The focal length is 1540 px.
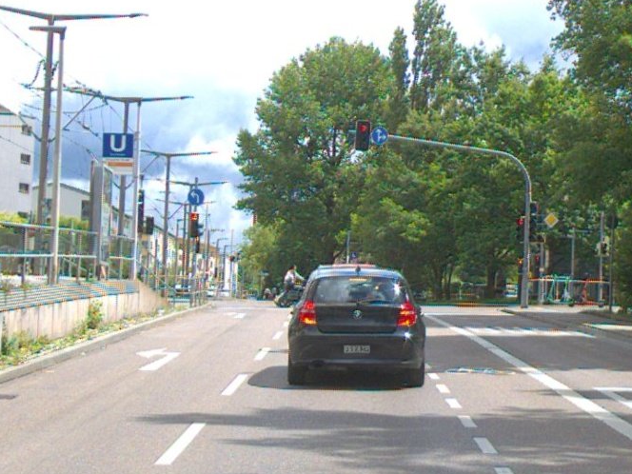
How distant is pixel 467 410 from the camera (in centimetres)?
1589

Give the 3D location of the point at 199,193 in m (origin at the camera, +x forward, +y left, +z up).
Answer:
(54.75, 4.09, 1.45)

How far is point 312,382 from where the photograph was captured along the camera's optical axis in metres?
18.7

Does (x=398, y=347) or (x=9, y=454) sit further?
(x=398, y=347)

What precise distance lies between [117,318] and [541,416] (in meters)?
17.3

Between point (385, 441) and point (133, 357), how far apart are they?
1090 cm

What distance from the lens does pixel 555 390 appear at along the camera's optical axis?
1866 cm

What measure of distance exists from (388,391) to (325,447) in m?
5.73

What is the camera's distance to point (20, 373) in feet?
63.2

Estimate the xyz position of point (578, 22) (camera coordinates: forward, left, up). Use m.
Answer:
(38.95, -6.69, 5.22)

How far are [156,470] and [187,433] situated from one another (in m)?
2.35

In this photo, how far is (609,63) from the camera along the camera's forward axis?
39.9 metres

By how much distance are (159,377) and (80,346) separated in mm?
4837

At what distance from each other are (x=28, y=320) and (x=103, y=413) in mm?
7700

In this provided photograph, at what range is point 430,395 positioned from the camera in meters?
17.8

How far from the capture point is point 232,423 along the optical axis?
1455 centimetres

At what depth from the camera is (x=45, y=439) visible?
13114mm

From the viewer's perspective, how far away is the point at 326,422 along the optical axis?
14700 millimetres

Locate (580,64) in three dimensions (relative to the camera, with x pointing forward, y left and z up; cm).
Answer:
(4044, -699, 437)
